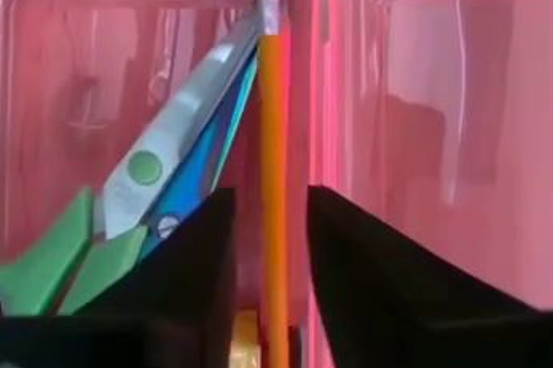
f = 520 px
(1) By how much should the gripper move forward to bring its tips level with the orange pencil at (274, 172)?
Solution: Roughly 5 cm.
